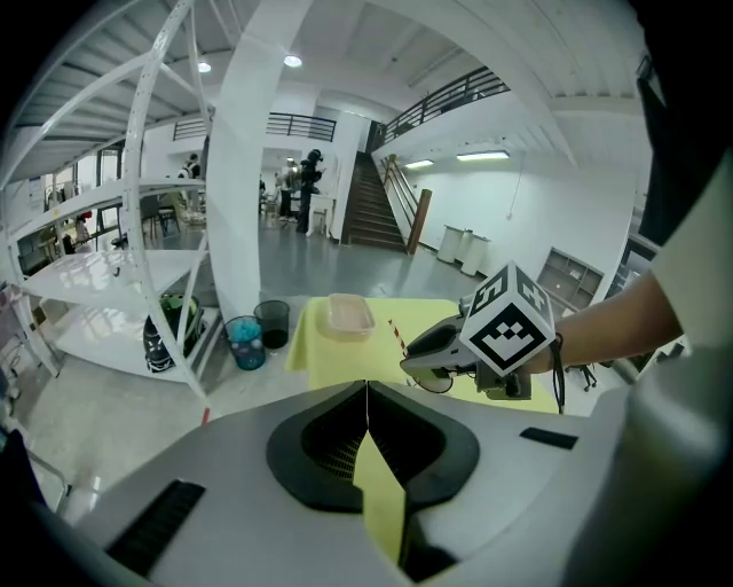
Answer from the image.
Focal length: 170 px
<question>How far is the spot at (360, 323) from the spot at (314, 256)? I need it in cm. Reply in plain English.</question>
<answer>In the real scene, the spot at (360, 323) and the spot at (314, 256) are separated by 192.2 centimetres, point to point.</answer>
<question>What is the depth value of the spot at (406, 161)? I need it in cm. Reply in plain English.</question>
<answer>The spot at (406, 161) appears at a camera distance of 428.9 centimetres.</answer>
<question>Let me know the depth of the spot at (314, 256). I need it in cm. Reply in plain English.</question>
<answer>The distance between the lens and the spot at (314, 256) is 216.6 centimetres.</answer>
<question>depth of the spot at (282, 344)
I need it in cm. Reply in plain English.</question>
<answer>The spot at (282, 344) is at a depth of 114.5 centimetres.</answer>
